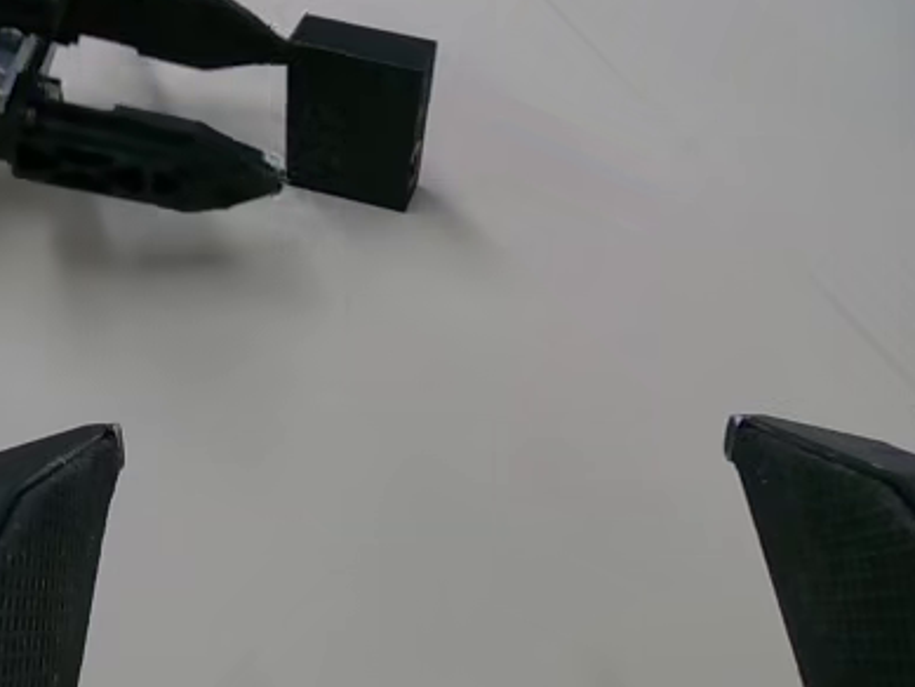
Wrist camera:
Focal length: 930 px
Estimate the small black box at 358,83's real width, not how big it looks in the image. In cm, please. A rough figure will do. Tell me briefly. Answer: To fit around the small black box at 358,83, the fingers should spread 4 cm.
